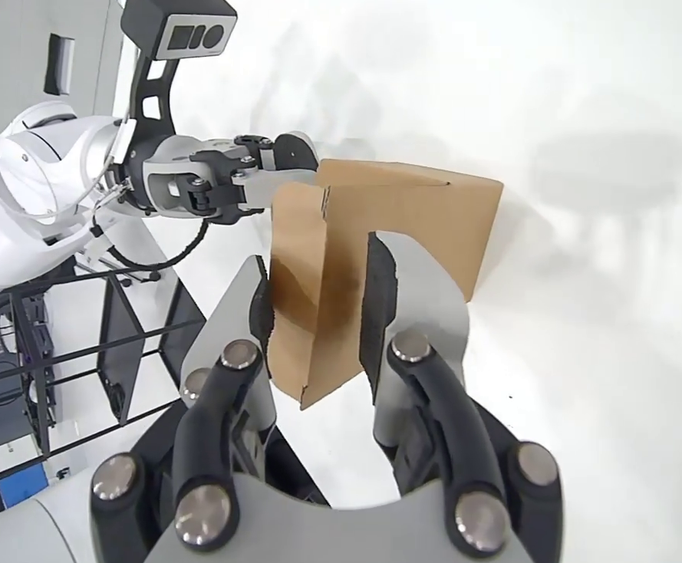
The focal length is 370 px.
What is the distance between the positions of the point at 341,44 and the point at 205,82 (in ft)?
0.657

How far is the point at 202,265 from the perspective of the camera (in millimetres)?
476

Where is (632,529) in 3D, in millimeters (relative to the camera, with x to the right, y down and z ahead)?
(175, 150, 207)

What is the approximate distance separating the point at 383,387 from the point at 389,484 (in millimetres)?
301

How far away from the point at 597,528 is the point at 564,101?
0.261m

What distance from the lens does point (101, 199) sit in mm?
259

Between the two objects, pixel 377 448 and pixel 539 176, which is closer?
pixel 539 176

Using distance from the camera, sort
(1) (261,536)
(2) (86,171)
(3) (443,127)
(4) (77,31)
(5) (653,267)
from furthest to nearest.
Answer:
(4) (77,31) > (2) (86,171) > (3) (443,127) > (5) (653,267) > (1) (261,536)

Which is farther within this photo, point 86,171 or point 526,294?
point 86,171

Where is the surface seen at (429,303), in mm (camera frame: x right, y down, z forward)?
(22, 6, 94)

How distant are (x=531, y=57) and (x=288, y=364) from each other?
213 millimetres

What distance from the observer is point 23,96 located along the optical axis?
0.715 m

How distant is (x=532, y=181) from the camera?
0.693ft

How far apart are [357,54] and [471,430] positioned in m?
0.287

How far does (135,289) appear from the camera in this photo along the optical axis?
7.381 ft

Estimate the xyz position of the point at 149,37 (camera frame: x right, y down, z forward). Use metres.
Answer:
(-0.113, -0.142, 0.207)

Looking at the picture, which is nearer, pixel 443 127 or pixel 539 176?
pixel 539 176

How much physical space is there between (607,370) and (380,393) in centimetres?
18.7

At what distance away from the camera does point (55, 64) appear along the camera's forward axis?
2.304 feet

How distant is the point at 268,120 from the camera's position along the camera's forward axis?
35.1 cm

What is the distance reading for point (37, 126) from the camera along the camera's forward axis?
0.305m

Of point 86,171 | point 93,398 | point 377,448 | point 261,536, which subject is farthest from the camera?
point 93,398

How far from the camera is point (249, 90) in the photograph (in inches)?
14.18
